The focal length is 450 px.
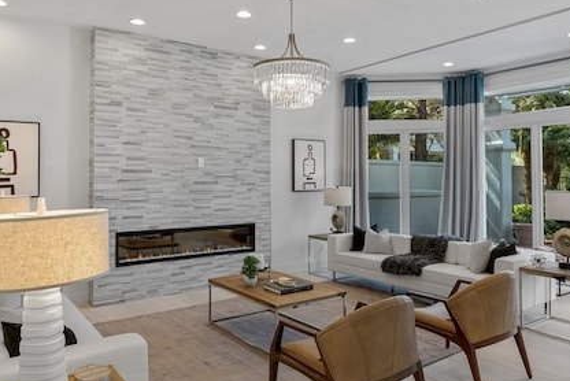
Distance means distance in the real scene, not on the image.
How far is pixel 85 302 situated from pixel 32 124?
2.07m

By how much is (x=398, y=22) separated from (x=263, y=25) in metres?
1.46

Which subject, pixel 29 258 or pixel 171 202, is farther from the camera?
pixel 171 202

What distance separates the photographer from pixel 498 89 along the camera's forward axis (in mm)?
6601

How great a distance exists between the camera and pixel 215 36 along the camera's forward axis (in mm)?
5444

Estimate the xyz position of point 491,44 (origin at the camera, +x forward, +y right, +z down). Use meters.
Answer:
(5.50, 2.57, -1.81)

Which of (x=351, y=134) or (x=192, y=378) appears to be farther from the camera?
(x=351, y=134)

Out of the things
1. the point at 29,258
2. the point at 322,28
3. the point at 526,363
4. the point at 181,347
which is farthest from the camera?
the point at 322,28

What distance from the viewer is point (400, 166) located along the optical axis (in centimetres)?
754

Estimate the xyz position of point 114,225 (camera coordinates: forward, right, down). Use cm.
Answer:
(530, -195, 40)

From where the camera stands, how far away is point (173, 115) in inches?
225

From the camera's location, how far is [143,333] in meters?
4.25

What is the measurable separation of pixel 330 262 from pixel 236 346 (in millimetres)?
2531

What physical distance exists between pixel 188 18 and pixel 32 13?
1.56 meters

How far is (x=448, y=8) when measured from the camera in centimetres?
440

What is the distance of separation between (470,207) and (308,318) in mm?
3479

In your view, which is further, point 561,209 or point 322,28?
point 322,28

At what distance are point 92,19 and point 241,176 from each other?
258cm

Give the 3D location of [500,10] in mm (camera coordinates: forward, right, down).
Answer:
(4402, 2155, -1797)

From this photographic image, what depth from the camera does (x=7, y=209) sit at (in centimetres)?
341

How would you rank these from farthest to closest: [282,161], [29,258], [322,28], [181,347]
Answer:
1. [282,161]
2. [322,28]
3. [181,347]
4. [29,258]

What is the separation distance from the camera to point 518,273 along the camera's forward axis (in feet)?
14.0

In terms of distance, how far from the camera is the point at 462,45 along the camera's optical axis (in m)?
5.59
